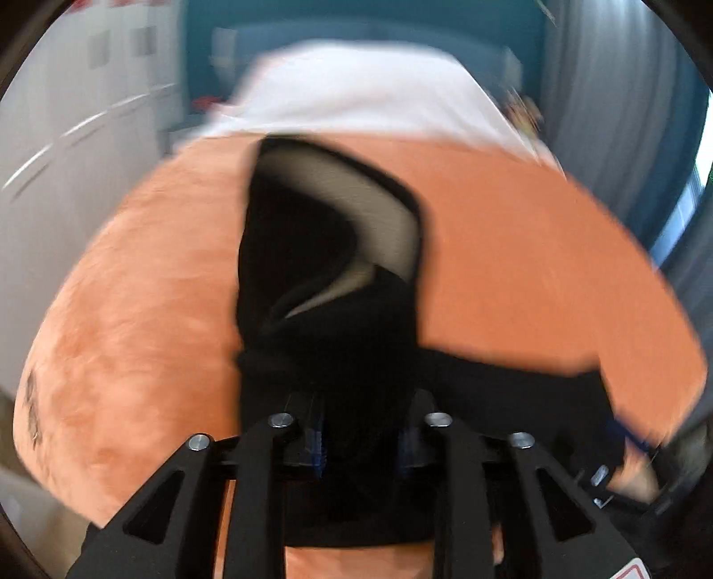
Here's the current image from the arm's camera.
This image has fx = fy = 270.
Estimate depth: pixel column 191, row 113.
Roughly 145.4 cm.
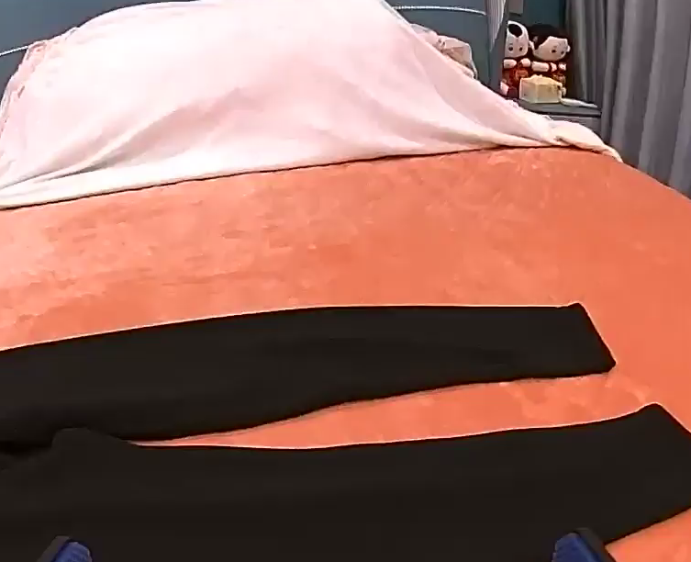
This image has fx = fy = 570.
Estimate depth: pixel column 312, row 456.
Roughly 42.4 cm.
